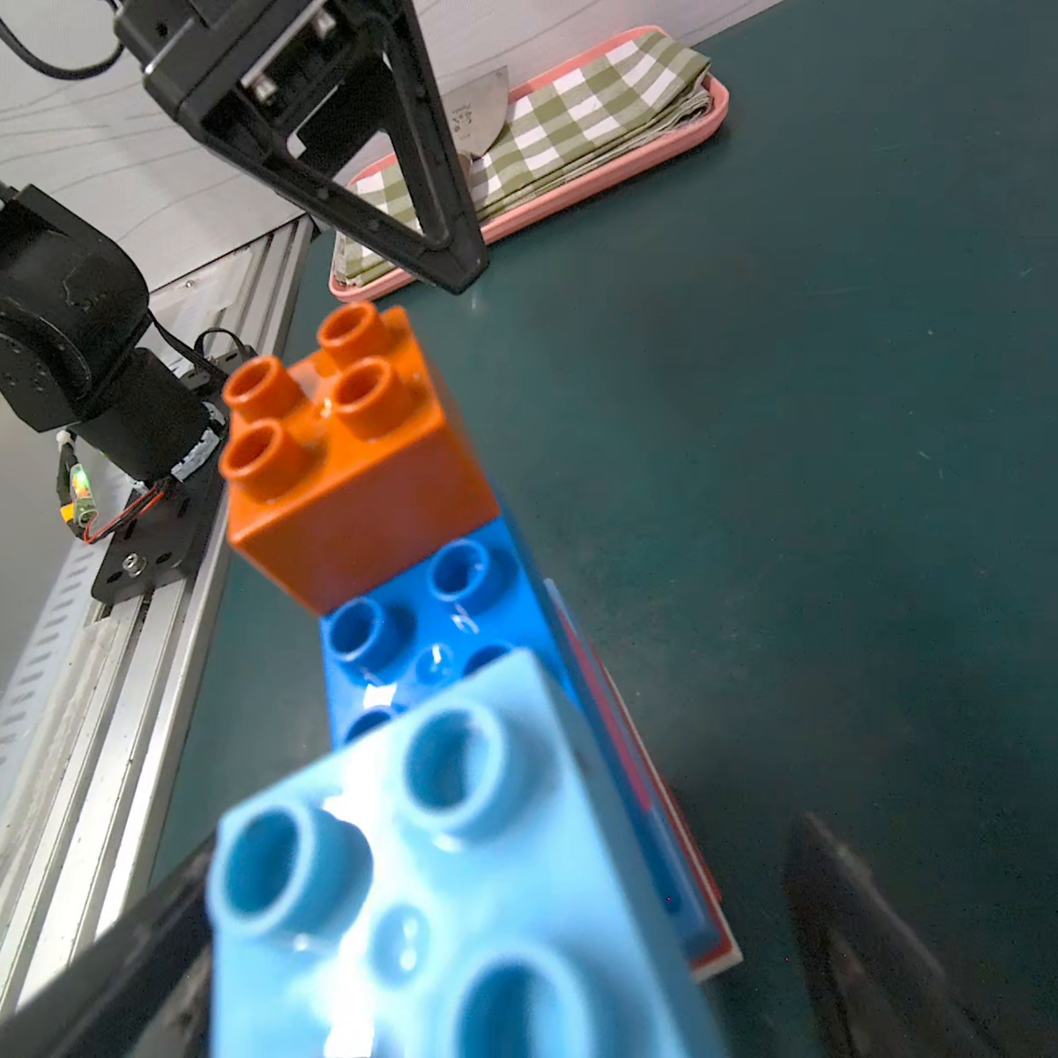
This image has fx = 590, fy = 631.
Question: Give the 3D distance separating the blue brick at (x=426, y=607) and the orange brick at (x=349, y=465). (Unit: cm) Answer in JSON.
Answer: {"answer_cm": 2.1}

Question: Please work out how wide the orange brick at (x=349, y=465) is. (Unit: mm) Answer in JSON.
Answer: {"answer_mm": 34}

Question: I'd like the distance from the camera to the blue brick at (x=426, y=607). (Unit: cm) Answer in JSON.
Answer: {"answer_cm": 8.3}

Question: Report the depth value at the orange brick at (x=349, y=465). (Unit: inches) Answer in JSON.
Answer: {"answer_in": 3.1}

